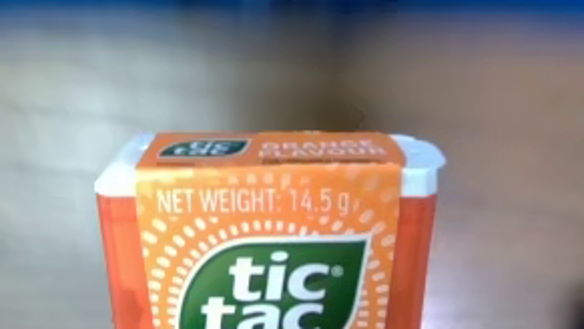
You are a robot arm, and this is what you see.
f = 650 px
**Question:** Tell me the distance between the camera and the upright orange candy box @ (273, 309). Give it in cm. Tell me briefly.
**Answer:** Close to 7.2 cm.

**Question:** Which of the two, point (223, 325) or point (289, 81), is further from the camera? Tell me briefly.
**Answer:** It would be point (289, 81).

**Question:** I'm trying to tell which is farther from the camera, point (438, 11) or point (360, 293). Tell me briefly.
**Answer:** Point (438, 11) sits farther back.

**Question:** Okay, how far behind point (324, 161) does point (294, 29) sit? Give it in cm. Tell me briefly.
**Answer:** Point (294, 29) is farther by 9.9 cm.

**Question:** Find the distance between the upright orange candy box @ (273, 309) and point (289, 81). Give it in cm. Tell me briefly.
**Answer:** Roughly 10.5 cm.

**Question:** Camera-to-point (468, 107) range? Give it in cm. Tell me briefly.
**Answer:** I'd say 17.4 cm.

